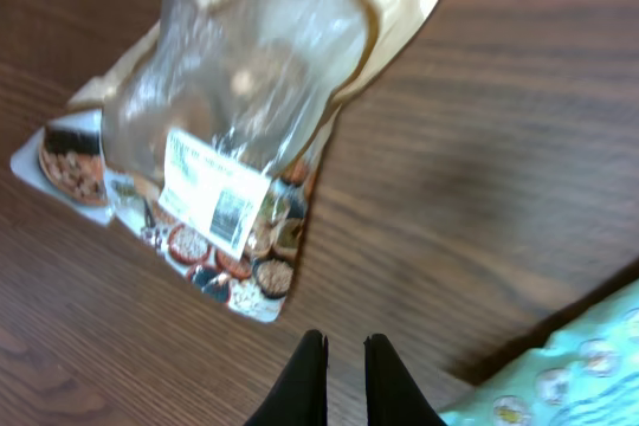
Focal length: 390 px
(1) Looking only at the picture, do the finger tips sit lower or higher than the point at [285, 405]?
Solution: higher
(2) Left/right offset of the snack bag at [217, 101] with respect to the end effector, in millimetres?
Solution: 61 millimeters left
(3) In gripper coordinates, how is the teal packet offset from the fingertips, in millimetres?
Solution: 95 millimeters right, 31 millimeters down, 24 millimeters forward
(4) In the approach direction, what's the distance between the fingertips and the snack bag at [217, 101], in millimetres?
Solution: 96 millimeters
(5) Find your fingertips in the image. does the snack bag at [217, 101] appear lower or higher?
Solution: higher
